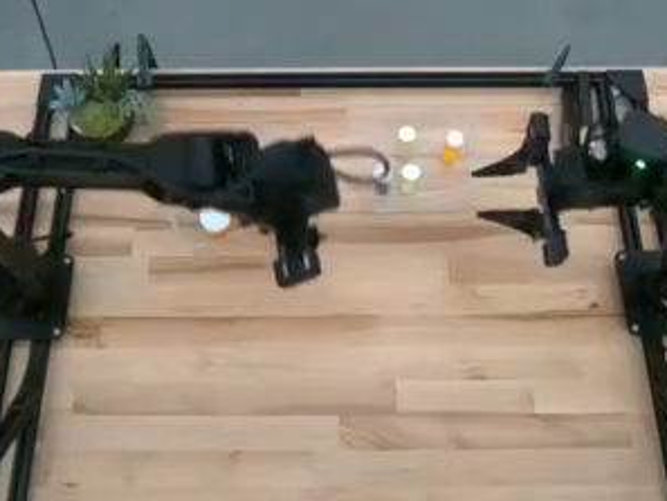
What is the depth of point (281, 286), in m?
0.83
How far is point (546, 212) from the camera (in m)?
0.85
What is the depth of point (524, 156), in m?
0.86
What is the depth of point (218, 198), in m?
0.72
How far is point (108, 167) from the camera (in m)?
0.69
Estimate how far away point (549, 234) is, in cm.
81.7
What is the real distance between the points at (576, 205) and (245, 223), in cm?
37.2
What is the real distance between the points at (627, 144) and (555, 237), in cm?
12.9
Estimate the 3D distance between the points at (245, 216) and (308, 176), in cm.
10.5
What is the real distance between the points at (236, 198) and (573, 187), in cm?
36.4
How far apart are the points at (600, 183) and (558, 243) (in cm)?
9.0
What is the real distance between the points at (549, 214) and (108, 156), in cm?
50.2
